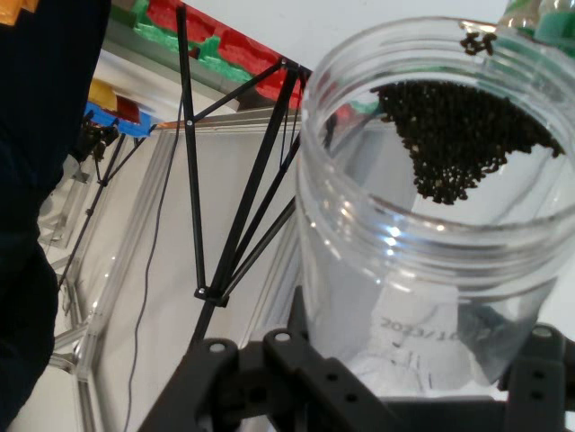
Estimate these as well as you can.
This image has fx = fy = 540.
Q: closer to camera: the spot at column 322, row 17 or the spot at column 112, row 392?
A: the spot at column 322, row 17
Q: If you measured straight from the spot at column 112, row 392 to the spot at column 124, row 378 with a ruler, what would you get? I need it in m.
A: about 0.1 metres
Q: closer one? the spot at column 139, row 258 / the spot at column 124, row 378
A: the spot at column 124, row 378
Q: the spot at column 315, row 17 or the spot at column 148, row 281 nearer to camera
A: the spot at column 315, row 17
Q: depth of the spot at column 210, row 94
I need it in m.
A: about 1.3 metres
